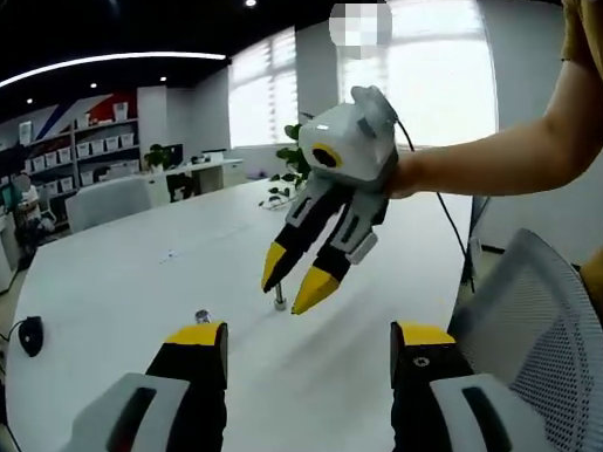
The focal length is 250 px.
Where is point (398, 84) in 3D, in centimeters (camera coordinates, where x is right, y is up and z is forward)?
(96.4, 138.5, 202.5)

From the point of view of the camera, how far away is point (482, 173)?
8.38 inches

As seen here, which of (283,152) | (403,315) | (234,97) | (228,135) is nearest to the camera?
(403,315)

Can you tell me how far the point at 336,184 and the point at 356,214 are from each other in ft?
0.129

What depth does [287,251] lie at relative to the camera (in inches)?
9.15

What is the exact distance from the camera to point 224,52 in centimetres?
348.1

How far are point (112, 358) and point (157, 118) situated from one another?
5.095 meters

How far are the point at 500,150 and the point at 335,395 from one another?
0.320 metres

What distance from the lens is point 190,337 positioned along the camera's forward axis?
3.50 inches

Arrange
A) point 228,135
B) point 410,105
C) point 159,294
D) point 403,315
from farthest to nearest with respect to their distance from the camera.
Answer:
point 228,135 > point 410,105 > point 159,294 > point 403,315

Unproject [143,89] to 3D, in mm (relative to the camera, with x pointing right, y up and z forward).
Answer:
(-3097, 2627, 3563)

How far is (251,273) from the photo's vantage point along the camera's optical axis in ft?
1.559

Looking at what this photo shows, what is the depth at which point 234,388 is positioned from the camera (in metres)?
0.229

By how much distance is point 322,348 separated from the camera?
290 millimetres

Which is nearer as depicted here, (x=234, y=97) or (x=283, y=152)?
(x=283, y=152)

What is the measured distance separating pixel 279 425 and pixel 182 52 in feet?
14.282

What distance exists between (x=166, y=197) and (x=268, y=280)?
103.35 inches

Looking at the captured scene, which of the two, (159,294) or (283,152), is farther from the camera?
(283,152)

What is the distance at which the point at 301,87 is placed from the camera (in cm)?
274.4

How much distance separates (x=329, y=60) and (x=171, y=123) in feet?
11.755

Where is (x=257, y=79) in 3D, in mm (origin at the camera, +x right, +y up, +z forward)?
(-676, 2214, 3230)

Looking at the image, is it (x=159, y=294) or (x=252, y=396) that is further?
(x=159, y=294)

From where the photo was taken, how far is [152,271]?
476 millimetres
